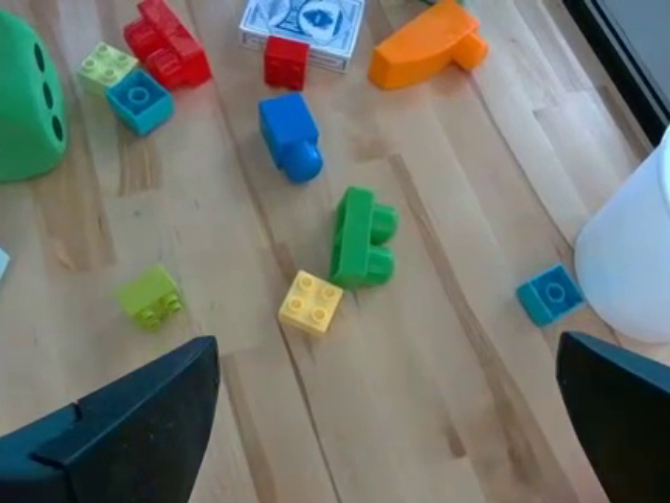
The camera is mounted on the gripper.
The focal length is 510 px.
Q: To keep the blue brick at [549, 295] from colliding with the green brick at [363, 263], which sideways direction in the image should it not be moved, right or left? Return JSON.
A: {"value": "left"}
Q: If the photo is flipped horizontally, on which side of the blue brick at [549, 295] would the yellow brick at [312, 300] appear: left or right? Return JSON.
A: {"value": "right"}
